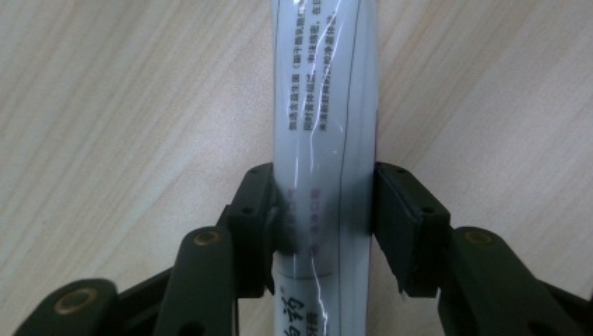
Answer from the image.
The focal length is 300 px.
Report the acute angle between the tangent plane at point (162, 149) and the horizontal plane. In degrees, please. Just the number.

0

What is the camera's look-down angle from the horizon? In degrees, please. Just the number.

82

